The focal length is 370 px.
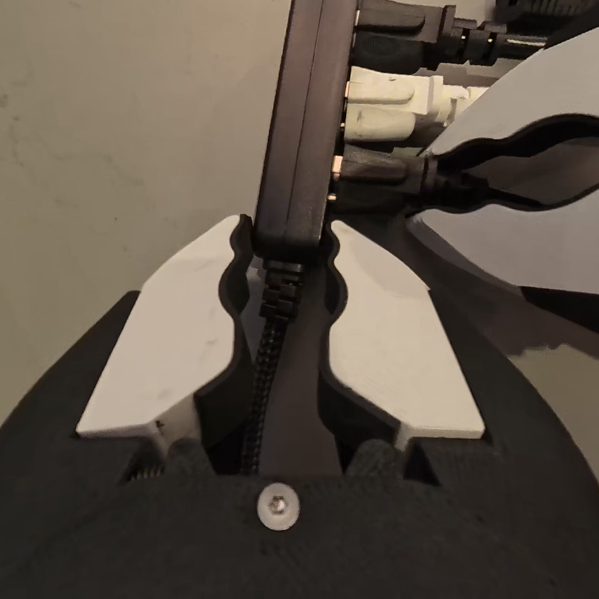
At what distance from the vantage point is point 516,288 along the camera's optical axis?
0.352 ft

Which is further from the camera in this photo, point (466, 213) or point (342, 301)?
point (466, 213)

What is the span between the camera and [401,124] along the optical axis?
0.425 ft

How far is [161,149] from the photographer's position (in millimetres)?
162

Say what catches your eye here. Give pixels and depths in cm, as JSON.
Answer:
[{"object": "white plug", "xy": [388, 109], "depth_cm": 12.8}, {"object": "black power strip", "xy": [319, 95], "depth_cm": 11.9}]

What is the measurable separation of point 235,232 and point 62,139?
0.119 m

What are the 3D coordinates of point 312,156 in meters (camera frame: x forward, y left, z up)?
(0.120, -0.004, 0.050)

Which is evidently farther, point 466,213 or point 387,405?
point 466,213

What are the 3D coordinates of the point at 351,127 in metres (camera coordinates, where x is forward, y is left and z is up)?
(0.130, -0.019, 0.065)

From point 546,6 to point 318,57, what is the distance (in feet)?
0.288

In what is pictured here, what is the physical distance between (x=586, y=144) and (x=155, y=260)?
0.193 meters

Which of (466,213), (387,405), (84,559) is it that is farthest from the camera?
(466,213)

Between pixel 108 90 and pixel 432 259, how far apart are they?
0.170 m

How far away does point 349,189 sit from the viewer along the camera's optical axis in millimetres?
130

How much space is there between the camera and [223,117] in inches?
6.27

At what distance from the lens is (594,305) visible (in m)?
0.091

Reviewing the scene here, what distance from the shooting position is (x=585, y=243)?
0.296 feet

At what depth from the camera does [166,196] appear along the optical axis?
163mm
